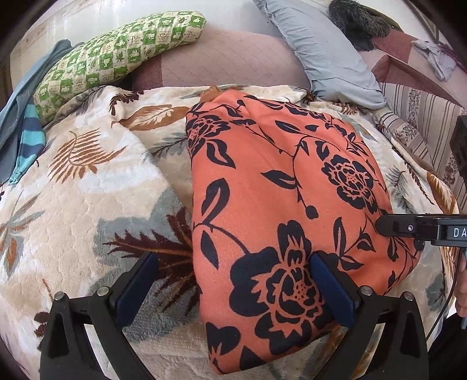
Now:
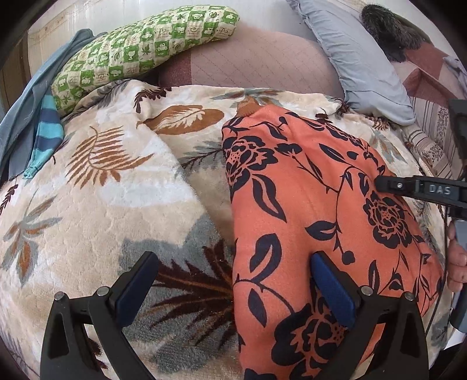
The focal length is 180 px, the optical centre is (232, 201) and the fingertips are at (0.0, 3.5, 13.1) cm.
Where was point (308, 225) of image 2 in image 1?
[261, 172]
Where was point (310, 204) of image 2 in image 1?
[263, 157]
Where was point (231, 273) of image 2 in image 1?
[191, 235]
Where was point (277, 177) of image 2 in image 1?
[229, 139]
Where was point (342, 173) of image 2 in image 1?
[297, 142]
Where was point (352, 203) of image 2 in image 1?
[308, 165]
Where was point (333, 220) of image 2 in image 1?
[291, 175]
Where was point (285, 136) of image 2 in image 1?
[242, 115]
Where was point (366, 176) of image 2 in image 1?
[326, 143]
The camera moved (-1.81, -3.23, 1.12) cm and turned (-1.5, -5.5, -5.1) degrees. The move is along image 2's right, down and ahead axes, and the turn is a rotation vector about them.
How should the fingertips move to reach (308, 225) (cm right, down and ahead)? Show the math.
Match in image 1: (261, 172)
Lens distortion: small
Without the rotation = (261, 172) rotated by (1.5, 5.5, 5.1) degrees = (282, 170)
Parallax in y = 170 - 225 = -55 px
Pixels from centre = 170 - 201 = -31 px
Depth = (focal length * move down - pixels from centre * move ahead) / parallax = (180 * (-3.23) - (-31) * 1.12) / (-55) = (-581.4 - (-34.72)) / (-55) = -546.68 / (-55) = 9.9 cm
Right of the camera: about 4.5 cm
Down from the camera: about 1.4 cm
Offset = (right, down, depth) - fingertips = (4.5, 1.4, 9.9) - (0.0, 3.5, 13.1) = (4.5, -2.1, -3.2) cm
Is that point where the fingertips would close? no
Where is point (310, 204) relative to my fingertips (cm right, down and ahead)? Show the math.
Match in image 1: (263, 157)
Lens distortion: small
Without the rotation = (263, 157) rotated by (1.5, 5.5, 5.1) degrees = (286, 155)
Parallax in y = 155 - 204 = -49 px
Pixels from centre = 155 - 201 = -46 px
Depth = (focal length * move down - pixels from centre * move ahead) / parallax = (180 * (-3.23) - (-46) * 1.12) / (-49) = (-581.4 - (-51.52)) / (-49) = -529.88 / (-49) = 10.8 cm
Right of the camera: about 5.0 cm
Down from the camera: about 0.2 cm
Offset = (right, down, depth) - fingertips = (5.0, 0.2, 10.8) - (0.0, 3.5, 13.1) = (5.0, -3.3, -2.3) cm
Is that point where the fingertips would close? no
